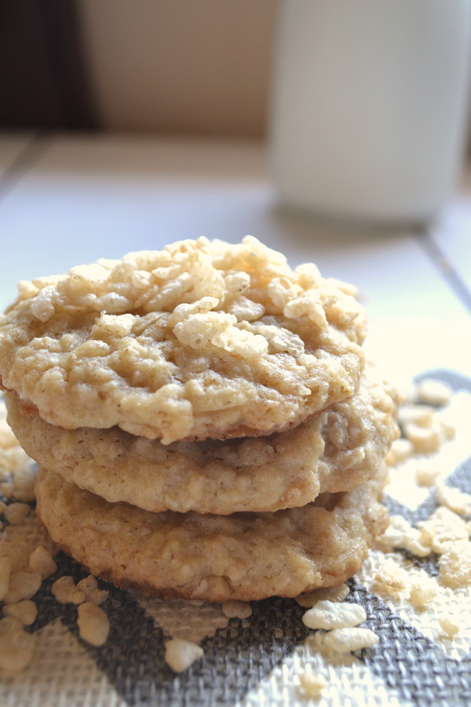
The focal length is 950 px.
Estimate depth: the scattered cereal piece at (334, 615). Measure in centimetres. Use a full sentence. Measured from the camera, the scattered cereal piece at (334, 615) is 14.6 cm away.
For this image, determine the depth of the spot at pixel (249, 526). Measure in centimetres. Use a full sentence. The depth of the spot at pixel (249, 526) is 15.2 cm.
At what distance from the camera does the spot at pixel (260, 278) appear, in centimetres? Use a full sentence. Looking through the camera, the spot at pixel (260, 278) is about 16.2 cm away.
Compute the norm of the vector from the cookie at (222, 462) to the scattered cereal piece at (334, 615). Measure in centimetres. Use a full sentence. From the cookie at (222, 462) to the scattered cereal piece at (334, 615) it is 2.9 cm.
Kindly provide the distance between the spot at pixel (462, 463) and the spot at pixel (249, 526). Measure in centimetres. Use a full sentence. The spot at pixel (462, 463) and the spot at pixel (249, 526) are 6.0 cm apart.
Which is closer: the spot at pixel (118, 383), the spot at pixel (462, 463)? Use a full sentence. Between the spot at pixel (118, 383) and the spot at pixel (462, 463), the one closer to the camera is the spot at pixel (118, 383).
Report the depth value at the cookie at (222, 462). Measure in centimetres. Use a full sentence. The cookie at (222, 462) has a depth from the camera of 14.7 cm.
